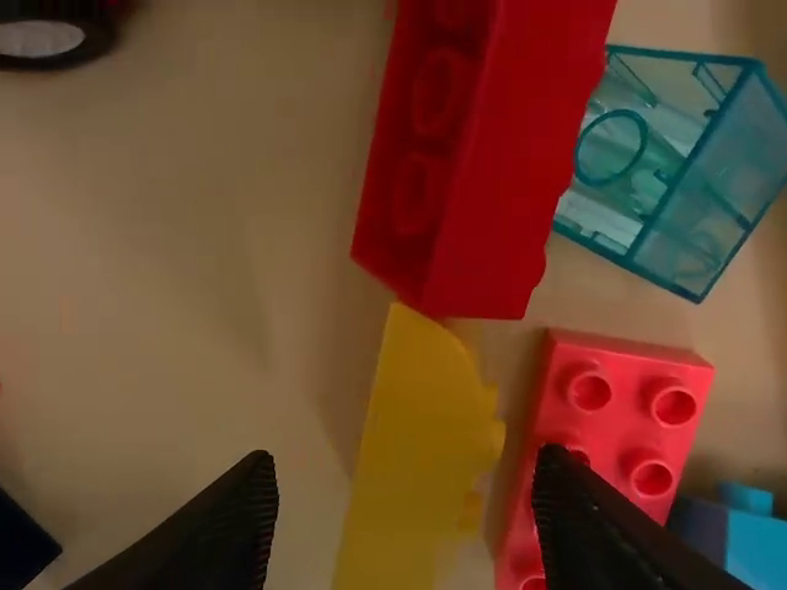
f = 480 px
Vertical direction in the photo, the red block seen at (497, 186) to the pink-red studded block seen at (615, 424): down.
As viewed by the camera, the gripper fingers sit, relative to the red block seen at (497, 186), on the left.
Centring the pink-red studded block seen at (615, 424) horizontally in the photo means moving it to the left.
